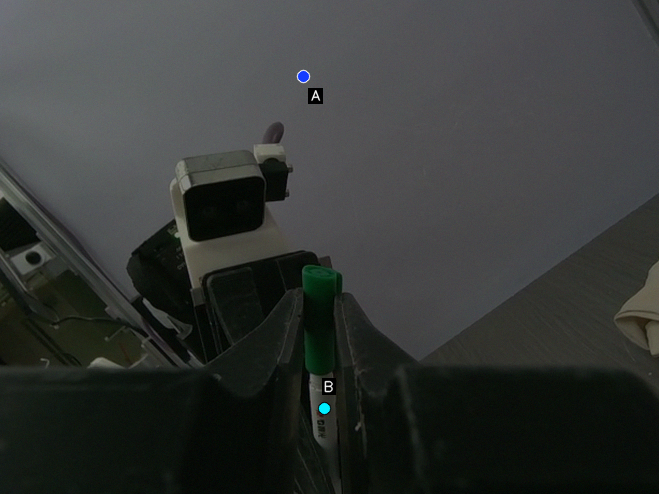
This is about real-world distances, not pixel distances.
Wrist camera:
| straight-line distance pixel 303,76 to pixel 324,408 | 64.7 centimeters |
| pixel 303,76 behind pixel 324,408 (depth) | 54.6 centimeters |
